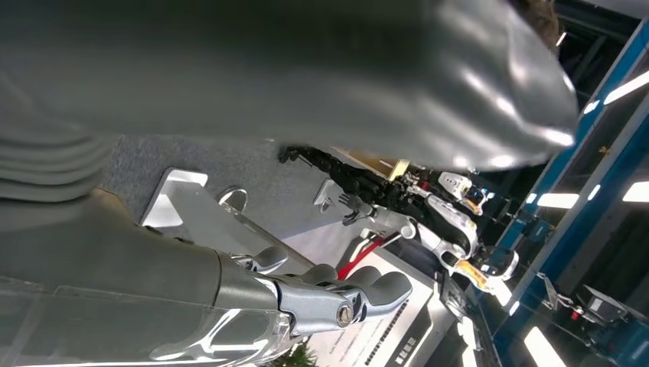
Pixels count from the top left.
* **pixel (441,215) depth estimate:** 7 ft
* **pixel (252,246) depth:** 5 ft
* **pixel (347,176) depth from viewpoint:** 7 ft
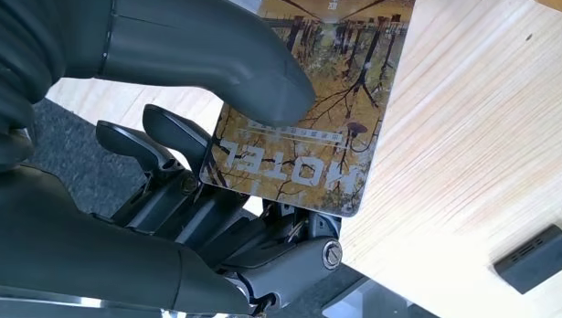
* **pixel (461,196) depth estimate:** 1 ft
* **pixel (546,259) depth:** 1 ft
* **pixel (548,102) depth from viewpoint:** 1 ft
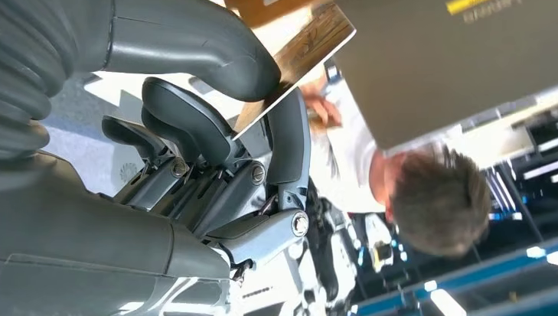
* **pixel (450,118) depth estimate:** 1 ft
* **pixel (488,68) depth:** 1 ft
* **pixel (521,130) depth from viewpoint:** 8 ft
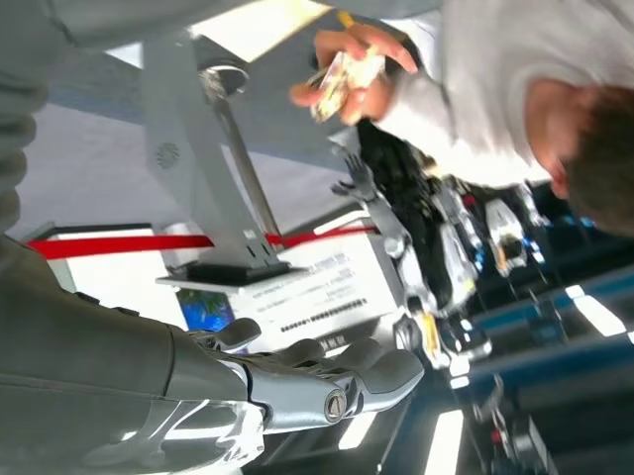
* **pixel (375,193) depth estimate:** 6 ft
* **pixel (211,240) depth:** 5 ft
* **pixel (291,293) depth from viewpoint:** 22 ft
